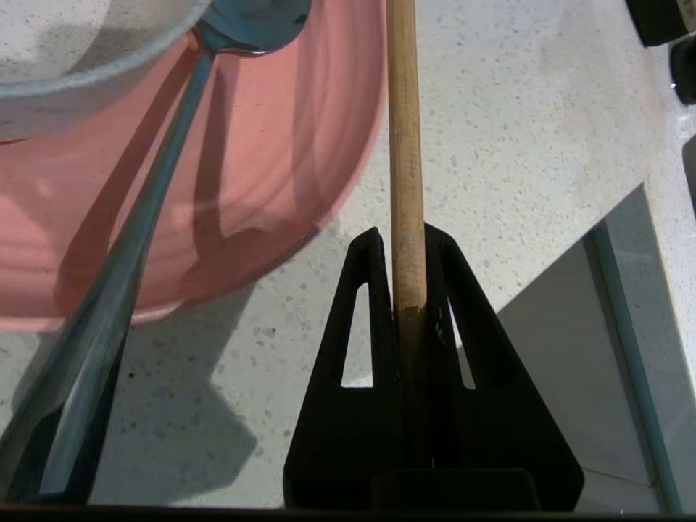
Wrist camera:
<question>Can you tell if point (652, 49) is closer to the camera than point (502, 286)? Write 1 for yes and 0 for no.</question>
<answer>0</answer>
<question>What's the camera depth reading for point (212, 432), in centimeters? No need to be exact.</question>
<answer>Approximately 16 centimetres.</answer>
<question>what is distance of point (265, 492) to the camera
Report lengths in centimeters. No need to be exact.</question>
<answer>Approximately 17 centimetres.</answer>
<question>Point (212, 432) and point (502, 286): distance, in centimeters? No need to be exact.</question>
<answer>Approximately 17 centimetres.</answer>
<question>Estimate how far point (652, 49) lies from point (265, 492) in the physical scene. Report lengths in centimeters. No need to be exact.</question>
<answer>Approximately 42 centimetres.</answer>
